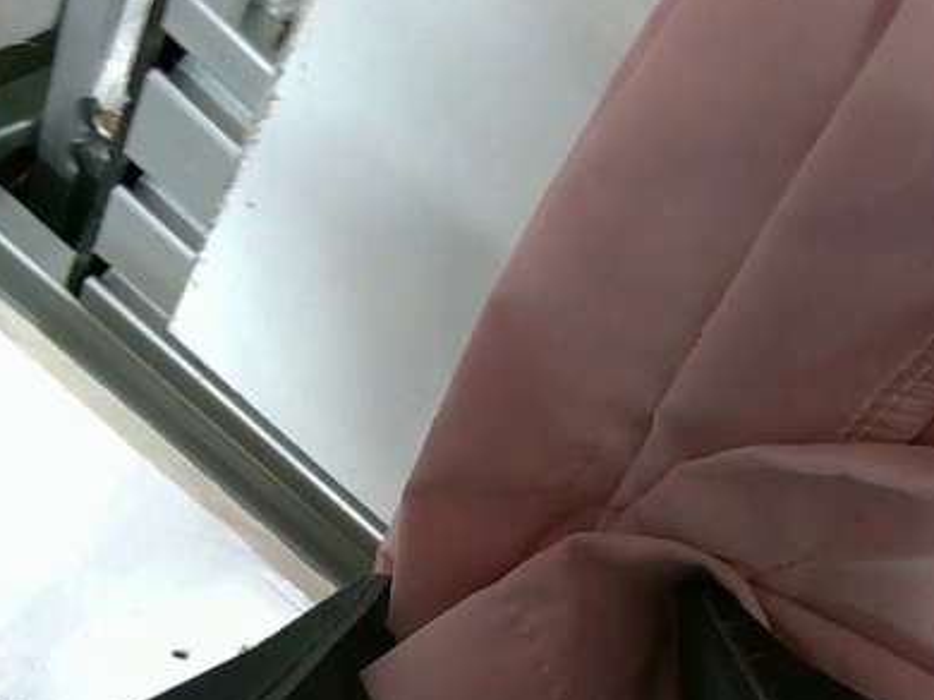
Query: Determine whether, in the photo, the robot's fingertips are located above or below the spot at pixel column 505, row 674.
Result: above
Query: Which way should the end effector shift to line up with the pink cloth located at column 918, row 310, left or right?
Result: right
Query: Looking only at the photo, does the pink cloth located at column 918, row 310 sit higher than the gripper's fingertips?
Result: yes
